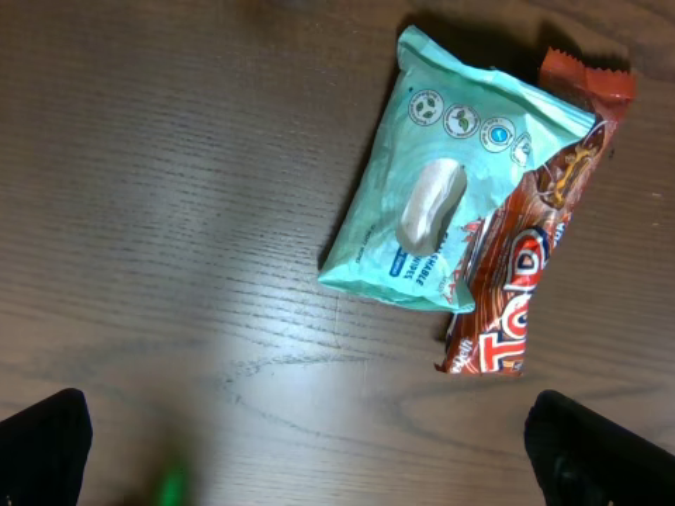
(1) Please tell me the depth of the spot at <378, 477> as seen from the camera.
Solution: The depth is 33.9 centimetres.
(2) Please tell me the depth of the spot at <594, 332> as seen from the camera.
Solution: The depth is 28.8 centimetres.
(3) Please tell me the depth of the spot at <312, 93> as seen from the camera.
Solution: The depth is 20.7 centimetres.
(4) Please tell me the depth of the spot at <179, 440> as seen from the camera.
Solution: The depth is 30.5 centimetres.
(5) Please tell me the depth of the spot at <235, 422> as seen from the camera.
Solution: The depth is 30.1 centimetres.
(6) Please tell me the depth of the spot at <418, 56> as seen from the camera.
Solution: The depth is 19.0 centimetres.
